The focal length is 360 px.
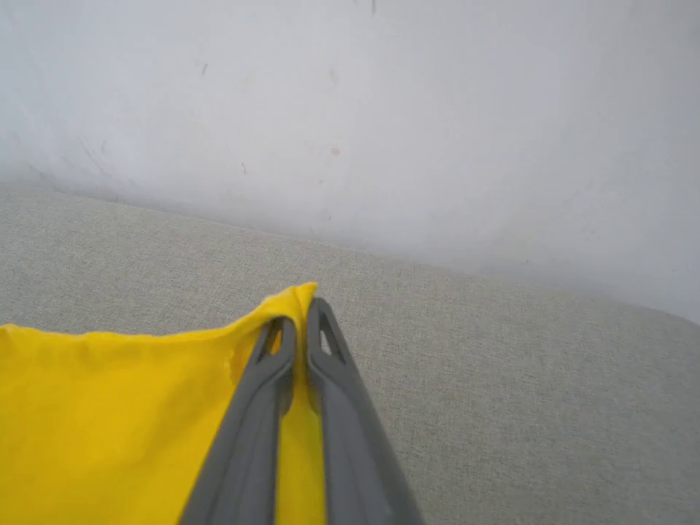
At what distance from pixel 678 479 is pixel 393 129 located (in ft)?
1.228

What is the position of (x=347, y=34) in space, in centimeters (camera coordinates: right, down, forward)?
(-0.3, -21.3, 33.5)

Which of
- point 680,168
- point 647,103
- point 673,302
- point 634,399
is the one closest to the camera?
point 634,399

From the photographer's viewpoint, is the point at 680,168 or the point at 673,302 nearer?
the point at 680,168

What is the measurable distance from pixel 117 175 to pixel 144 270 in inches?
11.98

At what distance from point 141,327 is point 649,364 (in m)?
0.435

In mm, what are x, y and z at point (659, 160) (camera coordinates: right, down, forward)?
(299, -99, 378)

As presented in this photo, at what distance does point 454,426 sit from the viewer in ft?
0.885

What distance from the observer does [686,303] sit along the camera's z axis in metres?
0.515

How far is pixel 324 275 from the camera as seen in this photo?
34.6cm

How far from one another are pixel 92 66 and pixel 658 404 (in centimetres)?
66.6

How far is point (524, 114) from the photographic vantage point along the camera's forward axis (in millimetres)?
367

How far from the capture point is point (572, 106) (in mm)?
353

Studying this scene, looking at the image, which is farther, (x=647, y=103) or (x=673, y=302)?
(x=673, y=302)

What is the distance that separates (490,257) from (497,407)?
0.272 metres

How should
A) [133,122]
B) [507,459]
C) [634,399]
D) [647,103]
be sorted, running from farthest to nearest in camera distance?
[133,122]
[647,103]
[634,399]
[507,459]

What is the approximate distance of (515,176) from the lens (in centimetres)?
41.9

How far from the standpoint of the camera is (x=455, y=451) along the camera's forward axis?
0.258 metres

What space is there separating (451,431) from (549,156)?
294mm

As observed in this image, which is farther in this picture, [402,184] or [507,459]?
[402,184]

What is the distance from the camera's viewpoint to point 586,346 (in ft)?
1.097

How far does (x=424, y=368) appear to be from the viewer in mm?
297

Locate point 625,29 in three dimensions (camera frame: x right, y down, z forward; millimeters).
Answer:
(218, -185, 301)
